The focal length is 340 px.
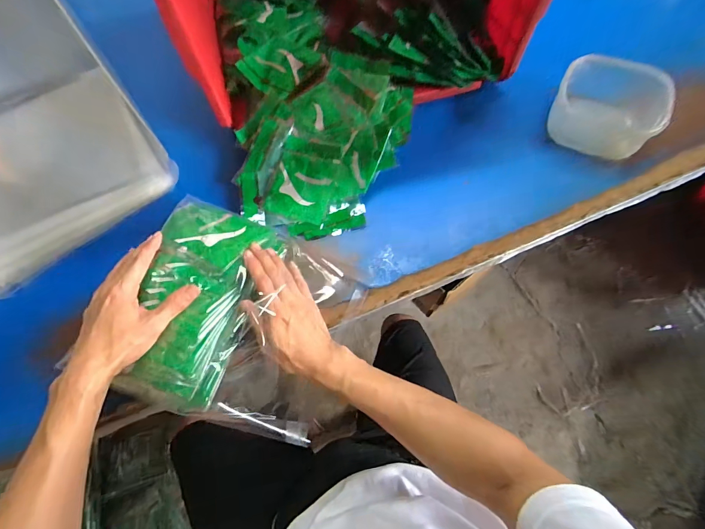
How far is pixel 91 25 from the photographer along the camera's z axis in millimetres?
905

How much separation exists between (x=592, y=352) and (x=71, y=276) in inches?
58.15

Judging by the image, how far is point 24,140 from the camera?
664 mm

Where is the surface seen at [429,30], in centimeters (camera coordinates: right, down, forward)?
(13.4, -40.7, 59.7)

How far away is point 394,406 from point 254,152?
44.4 cm

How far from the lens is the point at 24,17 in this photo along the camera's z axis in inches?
22.11

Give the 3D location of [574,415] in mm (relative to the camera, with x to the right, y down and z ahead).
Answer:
(697, 473, 1079)

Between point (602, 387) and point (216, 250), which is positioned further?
point (602, 387)

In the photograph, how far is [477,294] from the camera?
4.049 feet

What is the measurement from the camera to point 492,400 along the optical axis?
1111 millimetres

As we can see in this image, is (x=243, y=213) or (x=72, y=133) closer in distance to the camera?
(x=243, y=213)

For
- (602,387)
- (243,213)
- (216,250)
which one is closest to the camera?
(216,250)

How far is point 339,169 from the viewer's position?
1.795ft

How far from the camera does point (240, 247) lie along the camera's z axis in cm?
45.6

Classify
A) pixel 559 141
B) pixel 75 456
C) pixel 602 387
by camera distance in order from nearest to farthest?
pixel 75 456 → pixel 559 141 → pixel 602 387

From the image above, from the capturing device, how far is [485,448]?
0.349 m

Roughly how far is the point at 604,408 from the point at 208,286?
1.266m

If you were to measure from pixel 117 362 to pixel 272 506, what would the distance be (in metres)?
0.354

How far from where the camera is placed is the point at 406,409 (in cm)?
38.3

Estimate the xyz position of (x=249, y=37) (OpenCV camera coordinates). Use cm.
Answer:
(-18.8, -41.2, 62.5)

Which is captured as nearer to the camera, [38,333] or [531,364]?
[38,333]

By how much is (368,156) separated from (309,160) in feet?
0.317

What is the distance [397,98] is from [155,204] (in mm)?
454
